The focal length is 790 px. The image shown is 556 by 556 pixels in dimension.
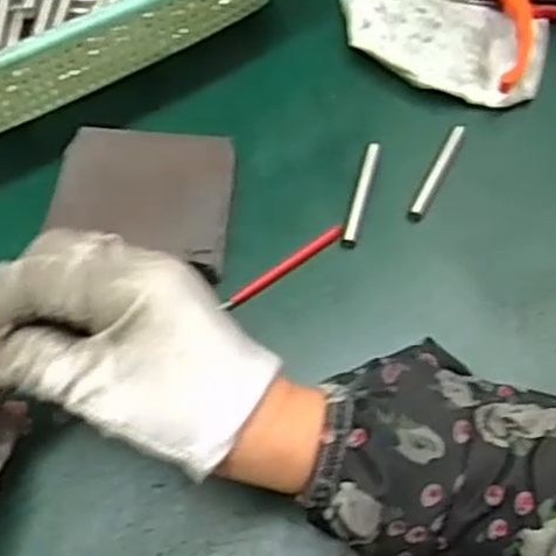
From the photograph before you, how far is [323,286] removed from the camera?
15.33 inches

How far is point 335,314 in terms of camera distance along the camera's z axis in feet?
1.258

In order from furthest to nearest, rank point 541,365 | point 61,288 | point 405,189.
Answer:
point 405,189 → point 541,365 → point 61,288

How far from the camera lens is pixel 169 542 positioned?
0.346m

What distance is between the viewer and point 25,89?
0.398 metres

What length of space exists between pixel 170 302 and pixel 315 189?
0.491 feet

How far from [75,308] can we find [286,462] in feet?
0.300

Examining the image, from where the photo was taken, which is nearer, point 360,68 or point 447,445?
point 447,445

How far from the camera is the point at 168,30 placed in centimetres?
41.5

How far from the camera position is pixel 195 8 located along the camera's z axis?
41.2 cm

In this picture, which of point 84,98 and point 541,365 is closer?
point 541,365

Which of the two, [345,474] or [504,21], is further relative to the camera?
[504,21]

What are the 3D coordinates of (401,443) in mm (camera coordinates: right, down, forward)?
(44, 59, 279)

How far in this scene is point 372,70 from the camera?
1.442 feet

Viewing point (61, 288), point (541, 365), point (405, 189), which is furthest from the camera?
point (405, 189)

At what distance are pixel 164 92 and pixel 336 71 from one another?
9.4 centimetres

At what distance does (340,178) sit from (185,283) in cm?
14.3

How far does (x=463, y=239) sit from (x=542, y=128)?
8.1 cm

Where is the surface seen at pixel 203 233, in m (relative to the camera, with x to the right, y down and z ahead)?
(-0.034, -0.021, 0.376)

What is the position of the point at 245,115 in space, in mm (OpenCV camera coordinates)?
(-17, -86, 427)

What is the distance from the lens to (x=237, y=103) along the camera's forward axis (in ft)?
1.415

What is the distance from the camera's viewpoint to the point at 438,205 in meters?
0.400

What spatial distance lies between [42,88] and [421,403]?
0.246m
